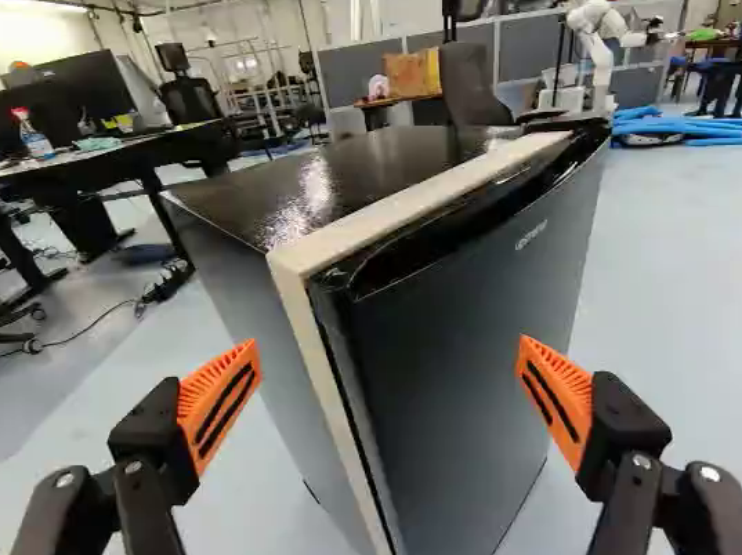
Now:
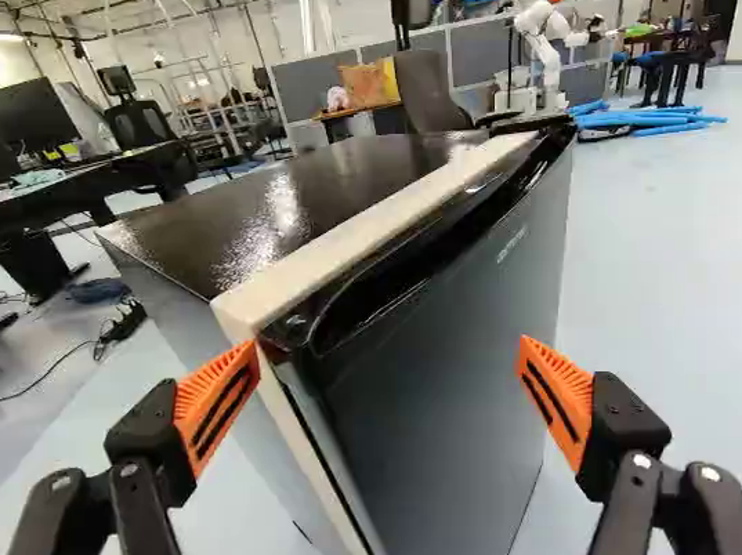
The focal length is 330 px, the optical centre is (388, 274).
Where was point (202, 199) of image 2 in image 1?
[248, 174]
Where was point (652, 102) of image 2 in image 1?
[709, 112]
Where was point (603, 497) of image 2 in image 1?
on the gripper
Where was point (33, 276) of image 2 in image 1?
[84, 236]
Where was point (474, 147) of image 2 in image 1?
[507, 142]
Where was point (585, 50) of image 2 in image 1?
[640, 52]
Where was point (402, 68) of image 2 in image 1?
[446, 60]
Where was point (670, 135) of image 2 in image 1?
[724, 148]
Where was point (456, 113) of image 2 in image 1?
[497, 109]
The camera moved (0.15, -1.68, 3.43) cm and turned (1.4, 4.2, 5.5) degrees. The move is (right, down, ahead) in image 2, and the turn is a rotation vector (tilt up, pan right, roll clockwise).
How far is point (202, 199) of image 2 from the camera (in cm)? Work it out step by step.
In image 1: (248, 174)
Lens distortion: small
With the camera's turn undone = (248, 174) rotated by (-1.4, -4.2, -5.5) degrees = (211, 195)
Parallax in x = 211 - 202 = 9 px, too small to triangulate
Depth by eye ~ 41.6 cm
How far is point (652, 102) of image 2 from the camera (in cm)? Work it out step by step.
In image 1: (709, 112)
Lens distortion: too large to triangulate
Depth by eye ~ 345.9 cm
